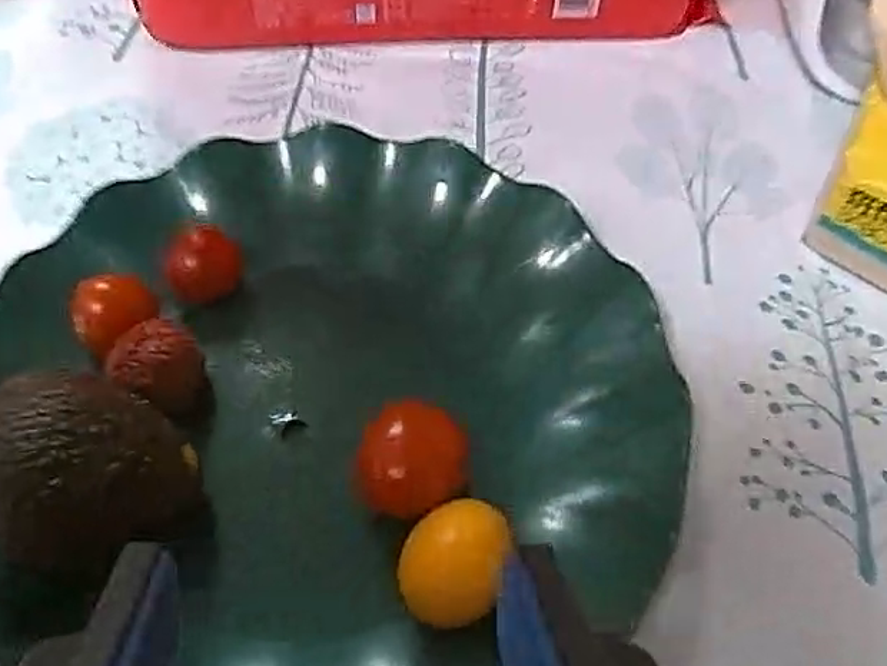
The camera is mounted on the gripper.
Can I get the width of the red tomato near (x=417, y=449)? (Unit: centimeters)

3.2

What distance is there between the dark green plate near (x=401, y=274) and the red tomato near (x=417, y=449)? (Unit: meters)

0.087

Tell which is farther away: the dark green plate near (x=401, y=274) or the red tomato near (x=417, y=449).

dark green plate

